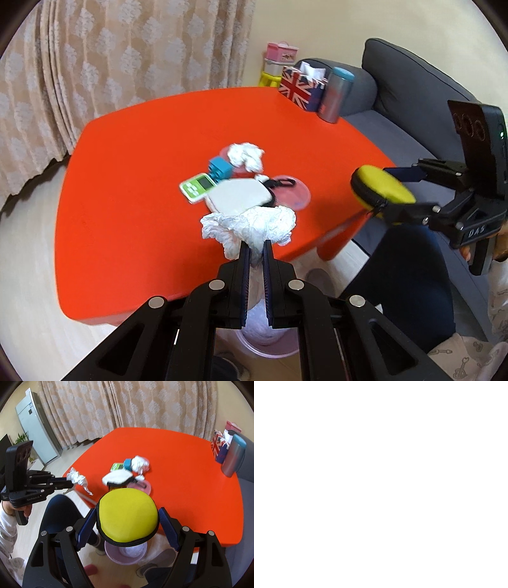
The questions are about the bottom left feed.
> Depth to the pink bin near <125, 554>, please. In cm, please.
about 50.2cm
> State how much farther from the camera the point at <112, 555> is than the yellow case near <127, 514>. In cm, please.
about 32.2cm
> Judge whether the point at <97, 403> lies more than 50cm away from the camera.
yes
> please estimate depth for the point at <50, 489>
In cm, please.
about 14.1cm
